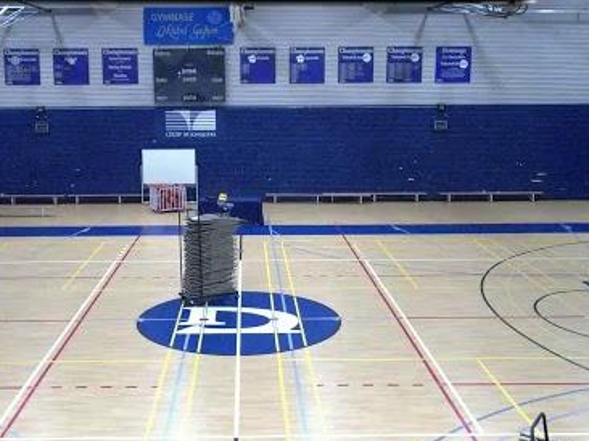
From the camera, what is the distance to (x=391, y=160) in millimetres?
25266

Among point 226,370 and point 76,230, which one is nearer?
point 226,370

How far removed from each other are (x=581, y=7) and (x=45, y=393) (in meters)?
21.8

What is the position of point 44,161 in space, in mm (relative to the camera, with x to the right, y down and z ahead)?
(-8228, -1931, 24334)

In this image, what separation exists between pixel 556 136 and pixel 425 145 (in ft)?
14.1

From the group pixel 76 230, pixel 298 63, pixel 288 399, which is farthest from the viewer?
pixel 298 63

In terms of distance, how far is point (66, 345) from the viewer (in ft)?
38.3

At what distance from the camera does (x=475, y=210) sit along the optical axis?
24.1 m

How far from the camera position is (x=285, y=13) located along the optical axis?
24565 millimetres

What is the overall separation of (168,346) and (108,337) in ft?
3.62

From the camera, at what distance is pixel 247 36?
79.4ft

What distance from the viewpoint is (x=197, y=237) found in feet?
44.9

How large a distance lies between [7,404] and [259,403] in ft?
10.6

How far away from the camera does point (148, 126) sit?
79.9 ft

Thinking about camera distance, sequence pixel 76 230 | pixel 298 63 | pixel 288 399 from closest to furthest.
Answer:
1. pixel 288 399
2. pixel 76 230
3. pixel 298 63

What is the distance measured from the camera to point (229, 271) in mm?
14322

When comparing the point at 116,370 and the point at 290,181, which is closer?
the point at 116,370

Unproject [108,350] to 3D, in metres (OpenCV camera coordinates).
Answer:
(-2.85, 1.99, 11.45)

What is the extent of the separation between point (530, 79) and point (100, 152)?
14318mm

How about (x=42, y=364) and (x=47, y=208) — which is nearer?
(x=42, y=364)

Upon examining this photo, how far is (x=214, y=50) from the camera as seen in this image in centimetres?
2405

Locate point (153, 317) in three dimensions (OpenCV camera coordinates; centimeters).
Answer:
(-245, 169, 1303)

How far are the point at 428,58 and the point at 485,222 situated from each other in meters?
6.20
